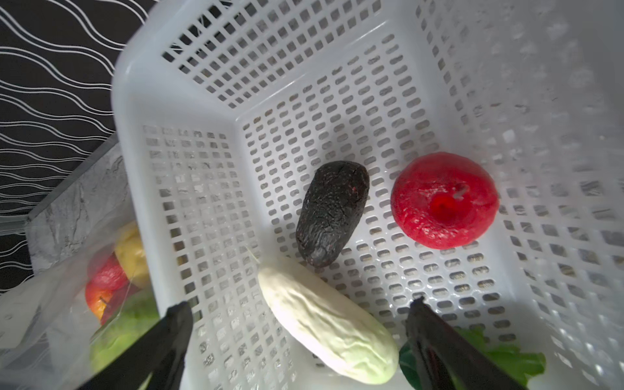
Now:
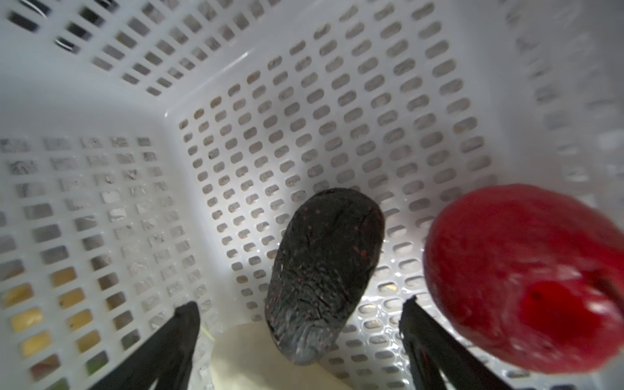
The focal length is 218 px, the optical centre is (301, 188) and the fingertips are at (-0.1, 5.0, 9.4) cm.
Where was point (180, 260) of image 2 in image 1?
[240, 212]
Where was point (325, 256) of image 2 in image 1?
[332, 189]
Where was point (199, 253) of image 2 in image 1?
[250, 211]
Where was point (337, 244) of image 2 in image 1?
[339, 183]
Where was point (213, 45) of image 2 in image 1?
[272, 79]
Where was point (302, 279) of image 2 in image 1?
[319, 204]
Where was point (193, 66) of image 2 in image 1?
[258, 91]
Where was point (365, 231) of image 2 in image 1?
[355, 177]
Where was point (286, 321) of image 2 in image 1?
[309, 232]
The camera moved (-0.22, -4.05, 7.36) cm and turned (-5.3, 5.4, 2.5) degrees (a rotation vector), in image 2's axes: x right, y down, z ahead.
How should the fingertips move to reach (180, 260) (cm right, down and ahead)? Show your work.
Same point in image 1: (240, 212)
Lens distortion: small
With the camera's turn undone = (240, 212) rotated by (5.3, -5.4, -2.5) degrees = (218, 195)
Disparity in y = 195 - 260 = -65 px
Pixels from centre = 195 - 188 = 7 px
Depth = (focal length × move down - pixels from centre × move ahead) / disparity = (218 × (-4.05) - 7 × 7.36) / (-65) = (-882.9 - 51.52) / (-65) = -934.42 / (-65) = 14.4 cm
Right of the camera ≈ -7.9 cm
Down from the camera ≈ 4.5 cm
Offset = (right, down, depth) - fingertips = (-7.9, 4.5, 14.4) - (-0.1, 5.0, 9.4) = (-7.8, -0.5, 5.0) cm
Would the fingertips close on that exact spot? no
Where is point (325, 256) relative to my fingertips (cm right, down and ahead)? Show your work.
Same point in image 1: (332, 189)
Lens distortion: small
With the camera's turn undone = (332, 189) rotated by (5.3, -5.4, -2.5) degrees = (311, 168)
Disparity in y = 168 - 256 = -88 px
Pixels from centre = 168 - 188 = -20 px
Depth = (focal length × move down - pixels from centre × move ahead) / disparity = (218 × (-4.05) - (-20) × 7.36) / (-88) = (-882.9 - (-147.2)) / (-88) = -735.7 / (-88) = 8.4 cm
Right of the camera ≈ 0.9 cm
Down from the camera ≈ 2.4 cm
Offset = (right, down, depth) - fingertips = (0.9, 2.4, 8.4) - (-0.1, 5.0, 9.4) = (1.0, -2.6, -1.0) cm
Would the fingertips close on that exact spot? no
